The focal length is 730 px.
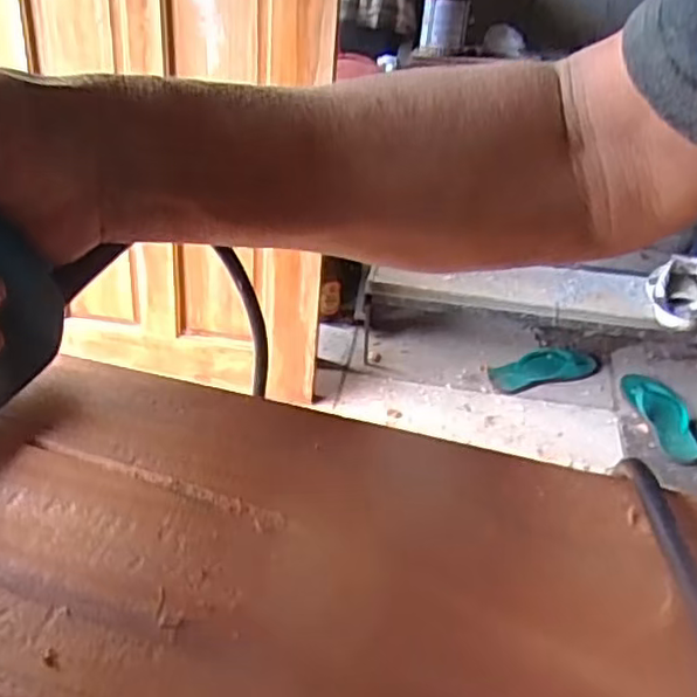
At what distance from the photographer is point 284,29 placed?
1265mm

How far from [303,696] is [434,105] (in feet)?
0.770

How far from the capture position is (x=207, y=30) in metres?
1.224

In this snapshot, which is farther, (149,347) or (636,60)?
(149,347)

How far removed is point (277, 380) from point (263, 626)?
54.92 inches

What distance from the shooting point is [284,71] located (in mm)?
1307

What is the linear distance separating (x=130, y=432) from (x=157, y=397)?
0.068ft

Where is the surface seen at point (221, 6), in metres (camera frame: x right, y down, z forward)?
(-0.224, -0.592, 1.259)

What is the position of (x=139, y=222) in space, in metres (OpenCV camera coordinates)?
(-0.085, -0.051, 0.290)

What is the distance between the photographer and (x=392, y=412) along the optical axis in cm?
158.5

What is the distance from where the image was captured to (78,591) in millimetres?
215

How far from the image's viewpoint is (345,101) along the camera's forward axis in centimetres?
30.6

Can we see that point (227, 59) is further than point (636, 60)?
Yes

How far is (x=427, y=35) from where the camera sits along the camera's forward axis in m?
1.772

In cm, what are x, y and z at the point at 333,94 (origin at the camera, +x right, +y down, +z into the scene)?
(-0.7, -10.5, 30.5)

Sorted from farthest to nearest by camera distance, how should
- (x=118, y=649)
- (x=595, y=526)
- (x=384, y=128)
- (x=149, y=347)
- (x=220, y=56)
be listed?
(x=149, y=347) > (x=220, y=56) > (x=384, y=128) > (x=595, y=526) > (x=118, y=649)

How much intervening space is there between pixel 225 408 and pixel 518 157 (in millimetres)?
171

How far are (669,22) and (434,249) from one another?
0.124m

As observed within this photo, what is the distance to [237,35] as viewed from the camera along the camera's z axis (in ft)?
4.124

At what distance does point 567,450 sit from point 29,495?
1433 mm

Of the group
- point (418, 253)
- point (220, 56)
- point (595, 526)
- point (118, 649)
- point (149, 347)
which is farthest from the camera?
point (149, 347)

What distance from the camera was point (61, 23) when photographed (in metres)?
1.220

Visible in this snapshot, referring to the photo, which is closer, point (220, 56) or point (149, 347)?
point (220, 56)
